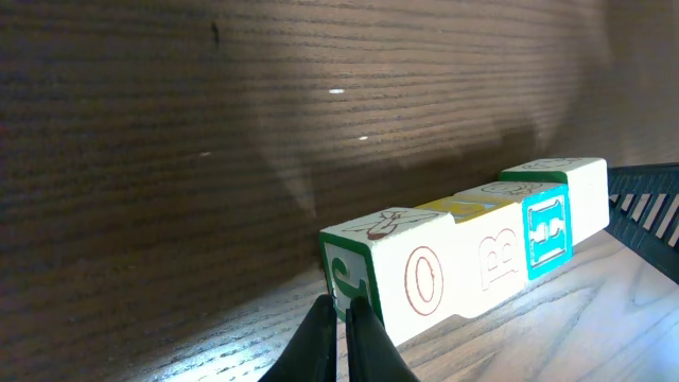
1. Guess how far the spot at pixel (150, 195) is from the lens. Answer in a sentence.
The camera is 3.4 in from the spot at pixel (150, 195).
2. Please tell me the depth of the spot at pixel (2, 92) as seen from the camera. Answer in a sentence.
I'd say 2.8 in.
3. Tell me if the spot at pixel (160, 329) is nearer to the camera than 1.5 in. (Y/N)
N
4. I'd like the distance from the camera to the spot at pixel (504, 116). Tell me briefly.
Somewhere near 6.1 in.
5. Camera-to-spot at pixel (549, 197) range? Tell me briefly.
Close to 4.8 in.
6. Find the distance between the spot at pixel (363, 238) and the camera. Tell me briefly.
Approximately 3.5 in.
